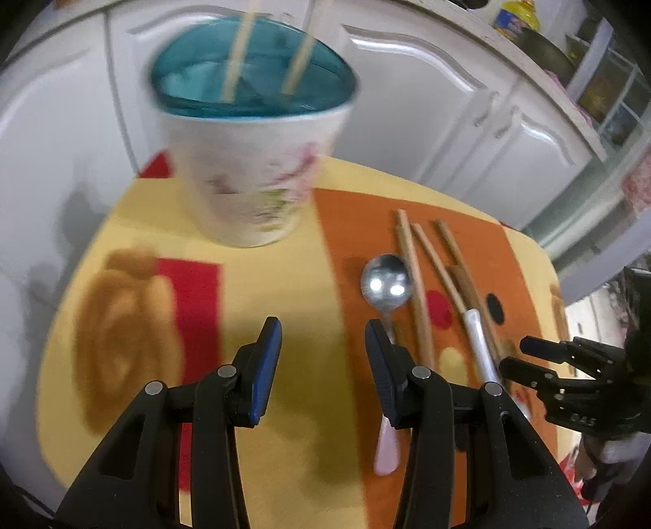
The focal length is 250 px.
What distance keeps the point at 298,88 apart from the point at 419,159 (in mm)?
505

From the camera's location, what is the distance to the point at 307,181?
5.73 inches

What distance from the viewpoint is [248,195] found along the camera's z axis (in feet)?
0.417

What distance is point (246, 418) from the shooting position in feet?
0.198

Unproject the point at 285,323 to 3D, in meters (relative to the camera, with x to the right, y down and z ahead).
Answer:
(-0.025, 0.038, 0.163)

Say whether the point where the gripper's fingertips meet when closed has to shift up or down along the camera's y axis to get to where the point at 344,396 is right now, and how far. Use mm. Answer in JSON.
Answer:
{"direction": "down", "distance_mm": 49}

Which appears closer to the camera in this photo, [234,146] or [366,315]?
[234,146]

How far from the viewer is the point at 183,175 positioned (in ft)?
0.393

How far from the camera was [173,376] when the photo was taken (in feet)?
0.416

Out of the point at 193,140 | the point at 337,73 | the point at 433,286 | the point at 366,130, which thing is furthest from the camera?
the point at 366,130

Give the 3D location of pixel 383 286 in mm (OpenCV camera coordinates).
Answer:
(44, 14, 174)

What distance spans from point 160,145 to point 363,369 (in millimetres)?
704

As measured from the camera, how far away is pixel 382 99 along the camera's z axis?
1.388 feet

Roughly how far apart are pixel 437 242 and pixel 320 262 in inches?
4.93

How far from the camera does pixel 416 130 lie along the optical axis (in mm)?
480

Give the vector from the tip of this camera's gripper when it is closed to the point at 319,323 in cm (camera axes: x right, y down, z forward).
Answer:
(-0.1, 0.4, 3.7)

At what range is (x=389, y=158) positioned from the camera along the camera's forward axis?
1.844ft

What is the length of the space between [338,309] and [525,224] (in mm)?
942

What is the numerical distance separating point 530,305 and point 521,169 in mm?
532

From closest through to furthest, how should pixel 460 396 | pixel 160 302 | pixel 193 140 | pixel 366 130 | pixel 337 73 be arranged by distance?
pixel 460 396, pixel 193 140, pixel 337 73, pixel 160 302, pixel 366 130

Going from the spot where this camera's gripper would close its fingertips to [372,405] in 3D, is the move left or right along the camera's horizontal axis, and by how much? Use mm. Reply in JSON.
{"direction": "right", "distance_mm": 34}

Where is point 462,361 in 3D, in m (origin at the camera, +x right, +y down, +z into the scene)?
(0.116, 0.079, 0.174)

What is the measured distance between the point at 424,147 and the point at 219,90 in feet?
1.720

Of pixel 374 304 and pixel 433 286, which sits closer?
pixel 374 304

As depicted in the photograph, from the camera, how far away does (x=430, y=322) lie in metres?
0.186

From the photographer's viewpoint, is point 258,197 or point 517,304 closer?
point 258,197

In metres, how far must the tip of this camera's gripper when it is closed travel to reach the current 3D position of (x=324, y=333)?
0.036
